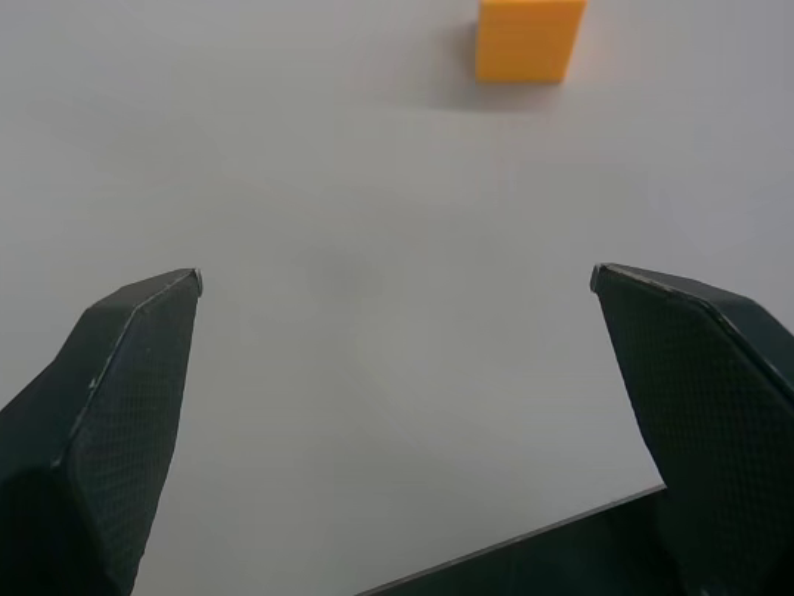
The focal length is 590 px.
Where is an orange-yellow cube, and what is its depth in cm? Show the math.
Location: (532, 2)
Opposite edges: (479, 1), (586, 5)
Size in the image = sqrt((586 - 479)**2 + (5 - 1)**2) = 107 px
True size ~ 3.1 cm
Distance from the camera = focal length * true size / size in the image = 590 * 3.1 / 107 = 17.1 cm
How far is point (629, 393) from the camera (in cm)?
8.8
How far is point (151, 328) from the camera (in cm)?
7.5
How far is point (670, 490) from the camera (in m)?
0.07
